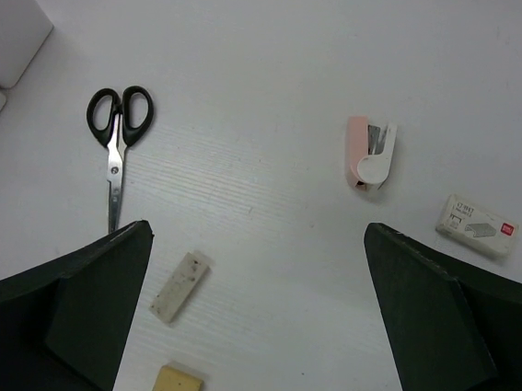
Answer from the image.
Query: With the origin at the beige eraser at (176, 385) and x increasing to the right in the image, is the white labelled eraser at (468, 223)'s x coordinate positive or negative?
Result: Positive
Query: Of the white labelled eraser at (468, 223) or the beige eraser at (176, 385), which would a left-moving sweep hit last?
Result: The beige eraser
